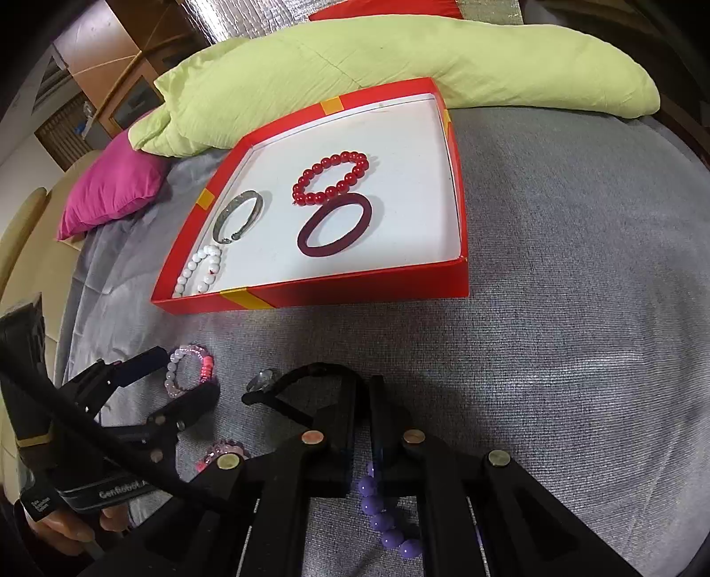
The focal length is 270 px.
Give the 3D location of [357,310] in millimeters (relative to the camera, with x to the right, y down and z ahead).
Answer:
(-1, -1, 147)

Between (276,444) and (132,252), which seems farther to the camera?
(132,252)

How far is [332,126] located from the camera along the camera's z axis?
0.863 ft

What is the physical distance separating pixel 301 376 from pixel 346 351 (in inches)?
1.10

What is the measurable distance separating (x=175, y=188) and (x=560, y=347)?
65.2cm

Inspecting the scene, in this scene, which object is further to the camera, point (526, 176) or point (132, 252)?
point (132, 252)

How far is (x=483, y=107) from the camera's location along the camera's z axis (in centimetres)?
21.5

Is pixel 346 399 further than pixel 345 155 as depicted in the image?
No

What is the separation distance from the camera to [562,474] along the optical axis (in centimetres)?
7.6

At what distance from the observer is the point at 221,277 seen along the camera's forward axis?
206 millimetres

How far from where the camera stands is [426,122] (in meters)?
0.21

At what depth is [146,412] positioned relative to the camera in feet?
0.57

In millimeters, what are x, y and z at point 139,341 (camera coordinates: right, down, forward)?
(-241, 31, 226)

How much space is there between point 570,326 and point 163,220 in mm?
567

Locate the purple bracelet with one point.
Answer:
(386, 519)

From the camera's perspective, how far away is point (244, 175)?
28.7cm

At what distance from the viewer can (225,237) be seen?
9.16 inches

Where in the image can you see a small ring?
(262,381)

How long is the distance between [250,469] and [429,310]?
0.347 feet
